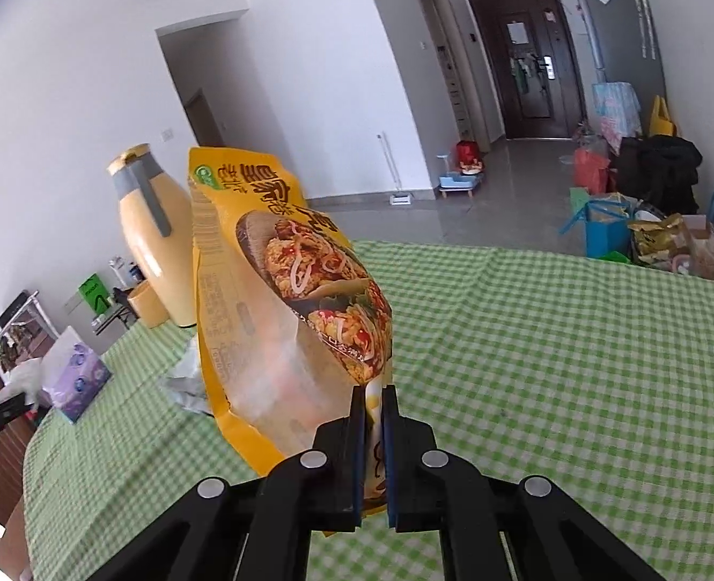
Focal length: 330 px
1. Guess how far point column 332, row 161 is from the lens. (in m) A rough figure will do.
3.1
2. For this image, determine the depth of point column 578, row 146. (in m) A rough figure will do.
2.9
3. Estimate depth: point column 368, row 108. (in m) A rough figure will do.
2.5
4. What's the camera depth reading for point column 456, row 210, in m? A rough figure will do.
2.4
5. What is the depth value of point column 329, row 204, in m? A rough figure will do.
3.5
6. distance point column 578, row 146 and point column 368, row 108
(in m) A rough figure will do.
2.5
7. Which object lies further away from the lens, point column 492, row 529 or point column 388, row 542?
point column 388, row 542
